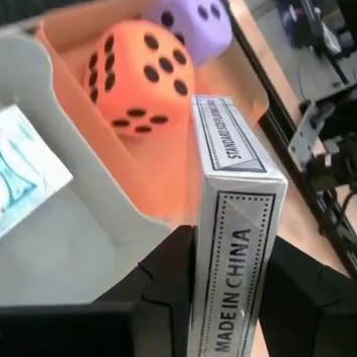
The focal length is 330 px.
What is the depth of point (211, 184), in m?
0.072
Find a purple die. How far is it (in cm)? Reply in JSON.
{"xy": [191, 17], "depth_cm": 34.2}
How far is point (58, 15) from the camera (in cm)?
24.6
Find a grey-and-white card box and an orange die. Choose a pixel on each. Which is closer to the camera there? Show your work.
Grey-and-white card box: at (231, 196), depth ≈ 7.3 cm
Orange die: at (140, 77), depth ≈ 26.6 cm
Depths: 7.3 < 26.6
Closer to the camera: grey-and-white card box
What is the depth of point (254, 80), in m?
0.439
